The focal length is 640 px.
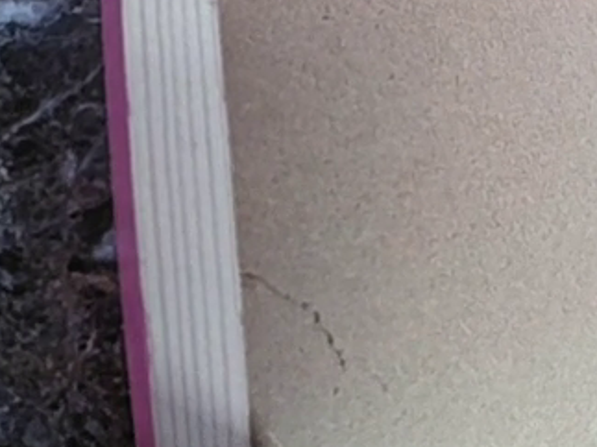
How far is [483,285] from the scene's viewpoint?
120mm

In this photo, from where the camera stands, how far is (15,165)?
9.3 centimetres

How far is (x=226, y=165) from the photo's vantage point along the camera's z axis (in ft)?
0.295

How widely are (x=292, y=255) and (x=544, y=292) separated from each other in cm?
5.9

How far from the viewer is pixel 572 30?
0.131m

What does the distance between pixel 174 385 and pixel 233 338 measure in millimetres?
11

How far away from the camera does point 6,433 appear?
0.094 m

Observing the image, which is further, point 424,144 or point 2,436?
point 424,144

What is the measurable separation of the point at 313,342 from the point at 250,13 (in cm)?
5.5

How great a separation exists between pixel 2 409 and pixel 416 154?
84 mm

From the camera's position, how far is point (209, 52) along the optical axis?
0.089 metres

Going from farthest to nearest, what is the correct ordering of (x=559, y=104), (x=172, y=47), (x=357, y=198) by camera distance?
(x=559, y=104) > (x=357, y=198) > (x=172, y=47)

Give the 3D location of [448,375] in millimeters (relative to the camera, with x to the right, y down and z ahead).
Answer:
(29, 29, 117)

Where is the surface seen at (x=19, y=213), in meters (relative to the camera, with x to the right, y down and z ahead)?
(-0.044, -0.001, 0.094)

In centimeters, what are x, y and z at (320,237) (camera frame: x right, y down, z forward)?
(0.4, 0.2, 10.5)

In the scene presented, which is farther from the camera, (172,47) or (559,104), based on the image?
(559,104)

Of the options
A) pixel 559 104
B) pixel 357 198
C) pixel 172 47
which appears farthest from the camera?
pixel 559 104

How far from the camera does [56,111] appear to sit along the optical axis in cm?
9.6

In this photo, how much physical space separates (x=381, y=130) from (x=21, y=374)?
0.074 meters

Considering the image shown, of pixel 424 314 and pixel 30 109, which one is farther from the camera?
pixel 424 314

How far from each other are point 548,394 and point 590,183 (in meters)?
0.046

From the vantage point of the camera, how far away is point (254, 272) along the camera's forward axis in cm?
10.0

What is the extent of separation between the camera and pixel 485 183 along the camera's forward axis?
0.394 ft
